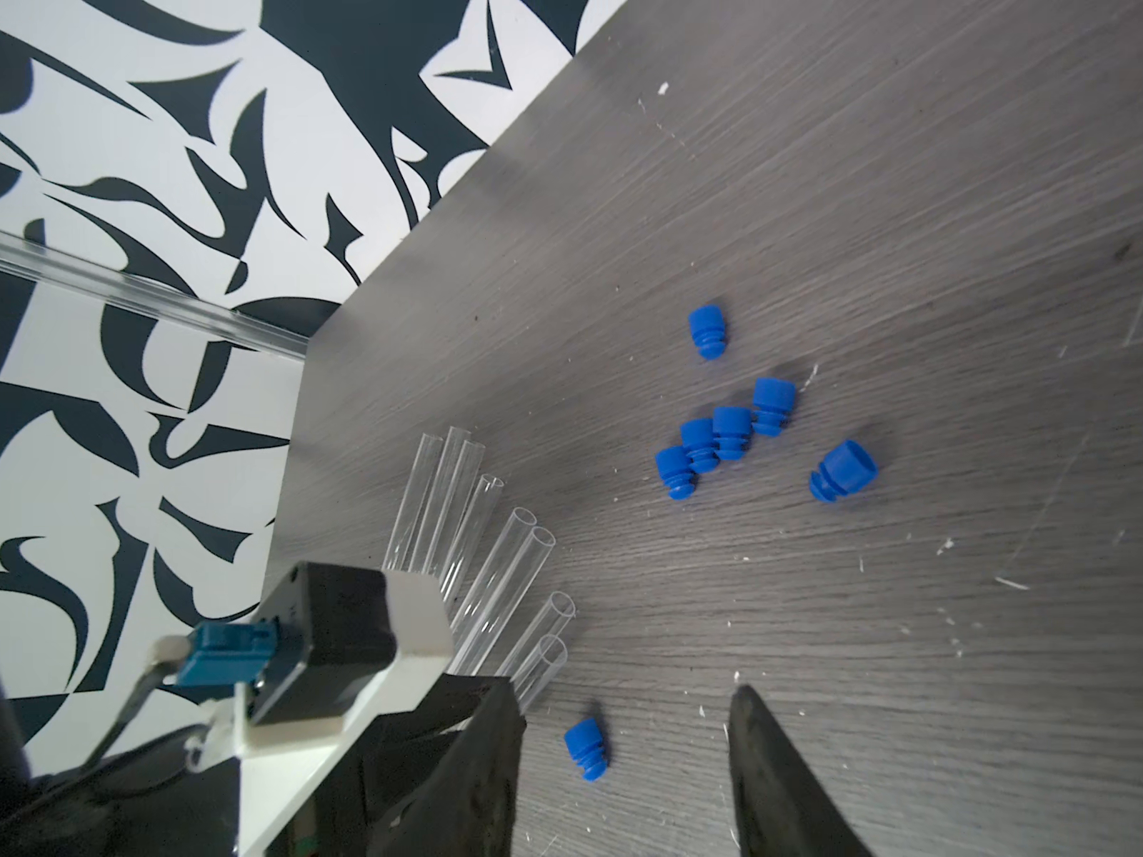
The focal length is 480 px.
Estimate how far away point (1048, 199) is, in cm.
15.5
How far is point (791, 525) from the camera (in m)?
0.19
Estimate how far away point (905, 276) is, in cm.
18.0
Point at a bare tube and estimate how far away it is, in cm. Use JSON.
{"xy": [545, 662], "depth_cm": 26.0}
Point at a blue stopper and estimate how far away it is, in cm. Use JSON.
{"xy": [845, 471], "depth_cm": 16.1}
